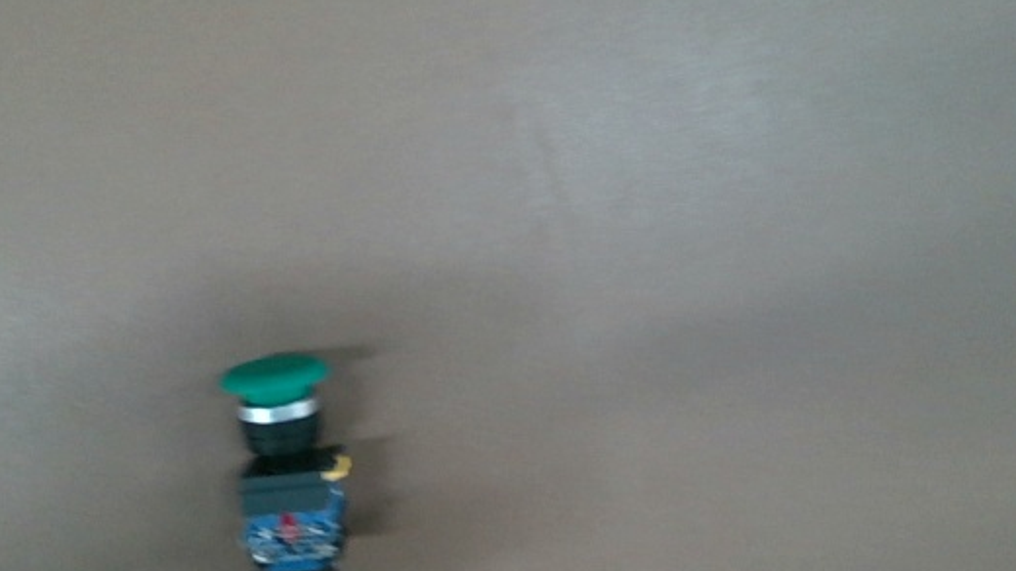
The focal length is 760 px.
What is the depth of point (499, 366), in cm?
29.7
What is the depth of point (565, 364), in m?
0.298
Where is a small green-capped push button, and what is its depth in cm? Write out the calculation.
Pixel: (274, 380)
Edge pixels: (222, 391), (330, 369)
Span in pixels = √((330 − 222)² + (391 − 369)²) = 110 px
Physical span ≈ 3.8 cm
Depth = focal length × physical span ÷ span in pixels = 760 × 3.8 ÷ 110 = 26.3 cm
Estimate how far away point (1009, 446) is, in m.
0.306
